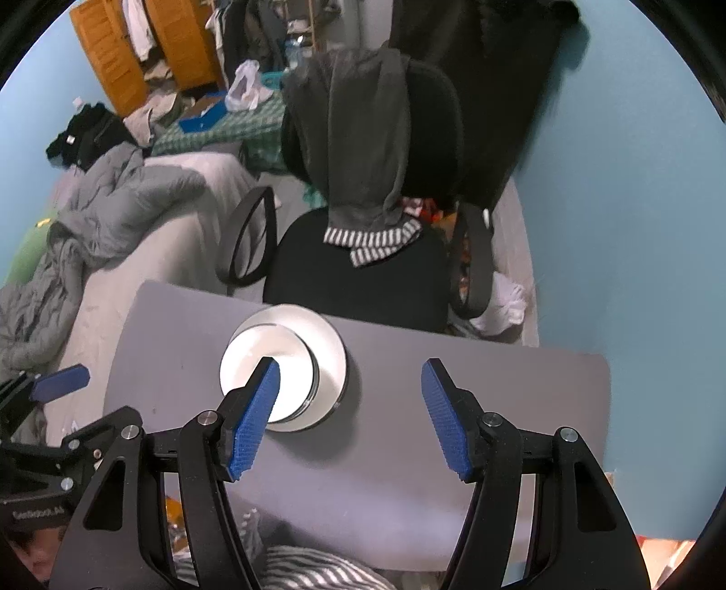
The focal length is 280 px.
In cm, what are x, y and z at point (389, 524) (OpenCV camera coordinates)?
(4.0, 31.6, 29.1)

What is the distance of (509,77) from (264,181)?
1.352 metres

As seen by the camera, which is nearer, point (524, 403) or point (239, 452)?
point (239, 452)

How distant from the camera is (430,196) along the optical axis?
0.709m

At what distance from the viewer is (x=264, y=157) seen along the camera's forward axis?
1337 millimetres

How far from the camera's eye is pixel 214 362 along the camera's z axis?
387 mm

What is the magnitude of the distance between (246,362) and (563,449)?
297 mm

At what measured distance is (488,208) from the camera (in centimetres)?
111.9

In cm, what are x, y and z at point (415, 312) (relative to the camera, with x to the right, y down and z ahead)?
(12.5, 4.1, 65.6)

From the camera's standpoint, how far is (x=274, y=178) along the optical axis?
145.9 centimetres

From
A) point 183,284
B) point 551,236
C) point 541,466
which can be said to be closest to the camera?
point 541,466

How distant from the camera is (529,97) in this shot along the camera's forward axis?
0.579m

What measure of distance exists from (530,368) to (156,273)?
3.380 ft

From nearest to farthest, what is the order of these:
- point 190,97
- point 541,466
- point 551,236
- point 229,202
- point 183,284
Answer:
point 541,466, point 551,236, point 183,284, point 229,202, point 190,97

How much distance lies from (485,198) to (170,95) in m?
1.966

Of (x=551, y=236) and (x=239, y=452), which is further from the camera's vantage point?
(x=551, y=236)

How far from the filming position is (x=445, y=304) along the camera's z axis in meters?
0.656

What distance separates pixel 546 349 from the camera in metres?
0.385

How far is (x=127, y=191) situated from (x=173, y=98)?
1.083m

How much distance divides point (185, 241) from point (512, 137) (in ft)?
3.860

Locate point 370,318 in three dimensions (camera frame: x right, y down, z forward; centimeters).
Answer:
(1.7, 5.6, 65.7)

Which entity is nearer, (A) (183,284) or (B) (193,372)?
(B) (193,372)

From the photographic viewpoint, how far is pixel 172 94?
1.142 meters
